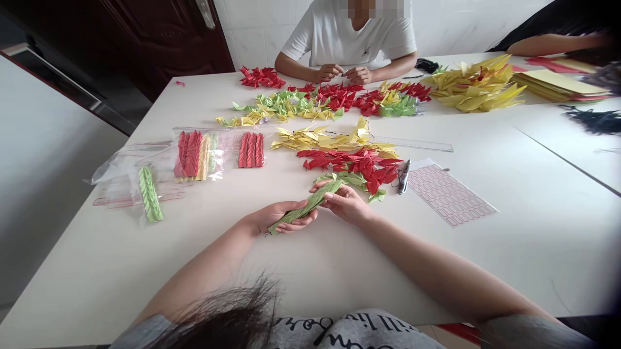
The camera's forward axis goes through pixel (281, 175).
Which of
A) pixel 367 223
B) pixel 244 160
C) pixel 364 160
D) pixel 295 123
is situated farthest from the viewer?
pixel 295 123

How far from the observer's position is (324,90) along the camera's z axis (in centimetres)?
60.3

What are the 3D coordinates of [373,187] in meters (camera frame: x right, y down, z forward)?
(0.203, 0.036, 0.338)

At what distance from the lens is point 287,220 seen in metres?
0.281

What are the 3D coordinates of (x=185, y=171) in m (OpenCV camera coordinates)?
(-0.235, -0.012, 0.374)

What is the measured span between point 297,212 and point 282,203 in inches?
1.44

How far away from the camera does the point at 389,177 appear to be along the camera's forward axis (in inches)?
14.50

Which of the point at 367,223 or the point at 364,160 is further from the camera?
the point at 364,160

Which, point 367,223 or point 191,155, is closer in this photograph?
point 367,223

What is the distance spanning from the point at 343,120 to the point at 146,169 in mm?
621

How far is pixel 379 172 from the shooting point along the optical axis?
0.348 m

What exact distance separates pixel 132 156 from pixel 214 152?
254 millimetres

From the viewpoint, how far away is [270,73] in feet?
2.420

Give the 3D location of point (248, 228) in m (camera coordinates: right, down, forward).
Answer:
(-0.061, 0.130, 0.285)

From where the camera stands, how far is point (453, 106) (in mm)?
542

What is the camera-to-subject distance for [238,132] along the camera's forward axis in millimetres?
503

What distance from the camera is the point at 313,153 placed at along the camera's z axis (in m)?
0.406

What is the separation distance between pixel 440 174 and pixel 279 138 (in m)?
0.444

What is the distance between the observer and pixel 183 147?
0.404 m

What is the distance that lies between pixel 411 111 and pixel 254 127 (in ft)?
1.760

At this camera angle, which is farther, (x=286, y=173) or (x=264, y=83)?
(x=264, y=83)

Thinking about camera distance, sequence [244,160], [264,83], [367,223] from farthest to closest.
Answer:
1. [264,83]
2. [244,160]
3. [367,223]

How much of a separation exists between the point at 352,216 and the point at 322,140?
0.283 m
